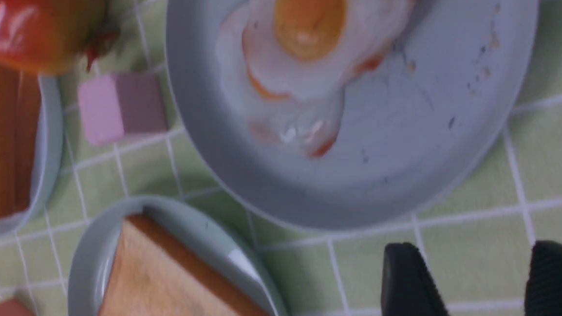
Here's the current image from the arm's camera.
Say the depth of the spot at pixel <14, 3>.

24.9 centimetres.

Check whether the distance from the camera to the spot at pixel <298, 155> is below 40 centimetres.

Yes.

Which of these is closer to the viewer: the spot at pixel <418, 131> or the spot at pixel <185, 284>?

The spot at pixel <418, 131>.

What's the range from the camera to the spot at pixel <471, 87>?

19.9 centimetres.

